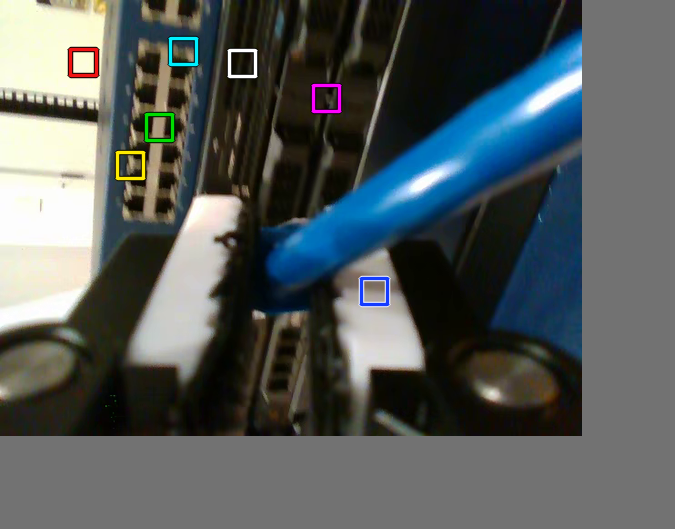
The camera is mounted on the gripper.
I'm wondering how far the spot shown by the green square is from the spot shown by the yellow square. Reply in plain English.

Looks like 2.5 cm.

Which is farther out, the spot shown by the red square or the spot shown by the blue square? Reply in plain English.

The farther one is the spot shown by the red square.

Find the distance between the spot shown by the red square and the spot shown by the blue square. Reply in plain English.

It comes to 284.4 cm.

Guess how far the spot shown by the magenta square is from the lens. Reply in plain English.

28.5 cm.

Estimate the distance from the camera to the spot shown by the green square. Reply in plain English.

27.4 cm.

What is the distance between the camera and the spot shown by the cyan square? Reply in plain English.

About 25.9 cm.

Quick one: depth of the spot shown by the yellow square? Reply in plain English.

About 27.8 cm.

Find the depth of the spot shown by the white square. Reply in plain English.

26.5 cm.

